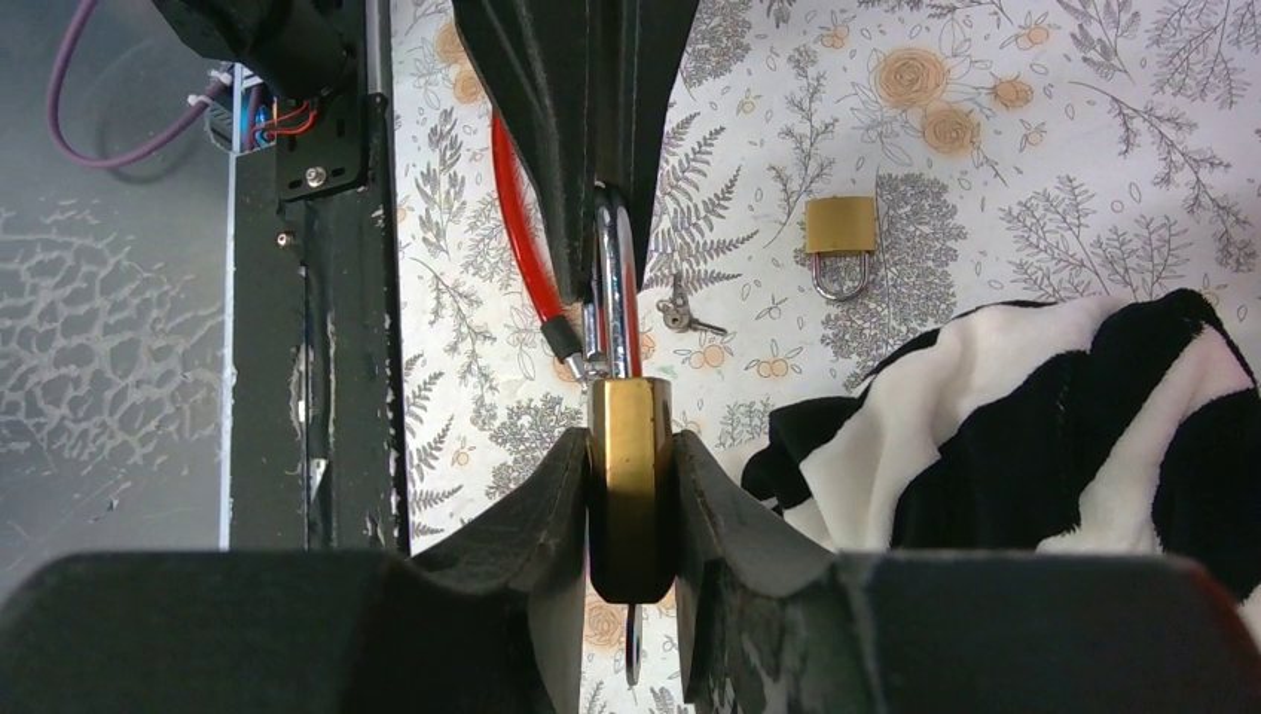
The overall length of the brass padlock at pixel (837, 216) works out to 5.7 cm.
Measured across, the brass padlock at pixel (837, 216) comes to 3.6 cm.
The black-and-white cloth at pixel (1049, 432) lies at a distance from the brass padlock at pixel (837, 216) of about 16.3 cm.
